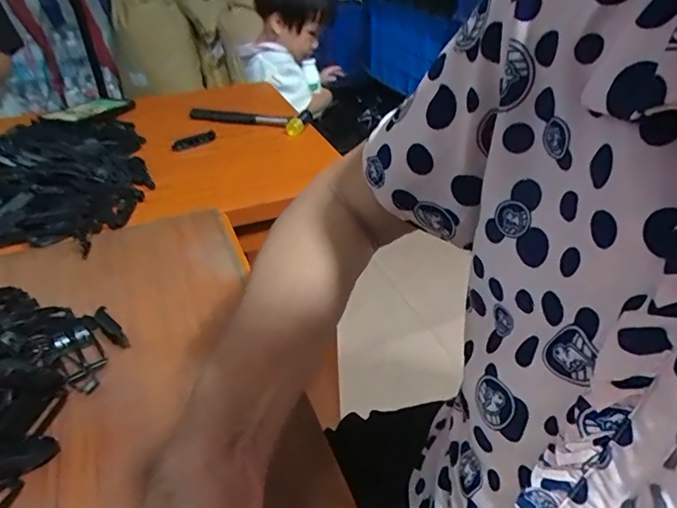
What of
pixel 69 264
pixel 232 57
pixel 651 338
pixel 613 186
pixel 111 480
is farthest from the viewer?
pixel 232 57

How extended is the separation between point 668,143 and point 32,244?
617mm

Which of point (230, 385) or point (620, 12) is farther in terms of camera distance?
point (230, 385)

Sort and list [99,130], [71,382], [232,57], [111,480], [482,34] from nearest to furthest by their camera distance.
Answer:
1. [482,34]
2. [111,480]
3. [71,382]
4. [99,130]
5. [232,57]

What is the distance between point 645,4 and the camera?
0.647 ft

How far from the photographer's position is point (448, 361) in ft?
4.544

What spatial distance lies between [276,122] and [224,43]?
2029 millimetres

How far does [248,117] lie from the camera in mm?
920

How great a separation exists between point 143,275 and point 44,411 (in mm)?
181

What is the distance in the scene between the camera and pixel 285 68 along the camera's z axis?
3.753ft

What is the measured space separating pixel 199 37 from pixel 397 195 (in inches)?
104.06

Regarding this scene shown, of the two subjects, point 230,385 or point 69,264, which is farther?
point 69,264

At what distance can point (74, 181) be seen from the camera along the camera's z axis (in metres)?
0.656

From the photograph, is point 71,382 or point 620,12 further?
point 71,382

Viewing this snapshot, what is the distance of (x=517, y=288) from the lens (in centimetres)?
27.4

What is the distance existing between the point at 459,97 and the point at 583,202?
96 millimetres

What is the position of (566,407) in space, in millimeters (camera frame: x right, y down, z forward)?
(103, 69, 233)

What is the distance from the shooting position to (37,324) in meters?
0.450

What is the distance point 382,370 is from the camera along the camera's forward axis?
1.291 meters

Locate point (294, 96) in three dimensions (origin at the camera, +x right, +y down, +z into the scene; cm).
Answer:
(-9.8, -35.0, 114.6)

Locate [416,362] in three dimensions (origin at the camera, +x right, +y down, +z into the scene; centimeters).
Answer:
(20.4, 28.2, 134.3)

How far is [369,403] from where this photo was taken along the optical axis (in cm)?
126.9

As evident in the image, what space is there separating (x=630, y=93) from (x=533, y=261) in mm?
97
